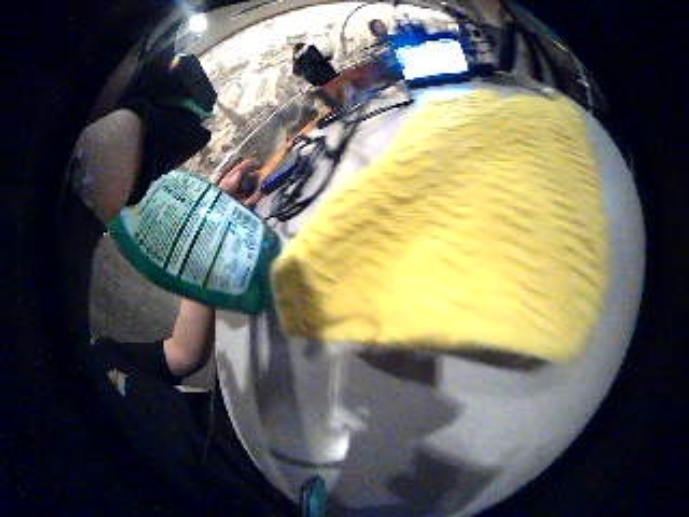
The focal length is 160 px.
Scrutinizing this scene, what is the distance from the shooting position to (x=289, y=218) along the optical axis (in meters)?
0.154

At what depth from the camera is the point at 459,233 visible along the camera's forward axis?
63 millimetres

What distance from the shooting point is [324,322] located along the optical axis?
0.255 feet

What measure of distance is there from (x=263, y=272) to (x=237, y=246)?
1.04 inches

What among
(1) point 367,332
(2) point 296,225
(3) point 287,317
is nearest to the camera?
(1) point 367,332

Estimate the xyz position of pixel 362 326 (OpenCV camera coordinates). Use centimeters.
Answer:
(0.6, 3.4, 6.6)

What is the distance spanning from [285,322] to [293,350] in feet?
0.066

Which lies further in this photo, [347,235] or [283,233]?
[283,233]

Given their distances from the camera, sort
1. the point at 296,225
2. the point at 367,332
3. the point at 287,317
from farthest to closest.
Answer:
1. the point at 296,225
2. the point at 287,317
3. the point at 367,332

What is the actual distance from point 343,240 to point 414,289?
42 millimetres

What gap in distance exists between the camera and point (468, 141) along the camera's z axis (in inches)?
2.81

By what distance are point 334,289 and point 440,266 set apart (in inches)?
1.98

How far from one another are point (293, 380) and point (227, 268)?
81 millimetres

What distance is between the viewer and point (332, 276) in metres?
0.082

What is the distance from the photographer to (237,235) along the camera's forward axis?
10.0cm

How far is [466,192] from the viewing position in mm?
70

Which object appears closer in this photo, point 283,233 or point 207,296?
point 207,296

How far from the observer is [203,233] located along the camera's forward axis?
79mm

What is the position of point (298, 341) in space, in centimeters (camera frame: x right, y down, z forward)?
(-3.2, 5.8, 9.0)

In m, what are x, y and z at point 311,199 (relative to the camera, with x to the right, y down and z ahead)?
(-0.036, -0.046, 0.145)

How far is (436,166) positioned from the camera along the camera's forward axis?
78mm

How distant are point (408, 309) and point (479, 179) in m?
0.079
